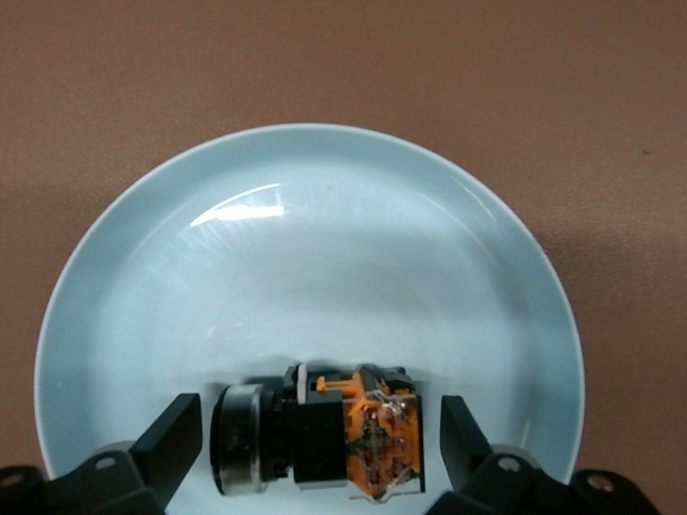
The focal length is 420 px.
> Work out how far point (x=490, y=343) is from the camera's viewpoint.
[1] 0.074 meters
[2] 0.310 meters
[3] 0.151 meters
[3] 0.151 meters
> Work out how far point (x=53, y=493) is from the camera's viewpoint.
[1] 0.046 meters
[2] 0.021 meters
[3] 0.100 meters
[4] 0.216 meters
[3] 0.100 meters
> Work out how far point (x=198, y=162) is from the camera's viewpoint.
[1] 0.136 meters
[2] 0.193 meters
[1] 0.136 meters
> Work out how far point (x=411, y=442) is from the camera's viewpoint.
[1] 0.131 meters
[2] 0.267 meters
[1] 0.131 meters
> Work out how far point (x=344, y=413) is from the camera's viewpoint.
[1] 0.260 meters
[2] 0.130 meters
[2] 0.130 meters
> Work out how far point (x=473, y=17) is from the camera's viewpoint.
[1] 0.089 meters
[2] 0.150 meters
[2] 0.150 meters
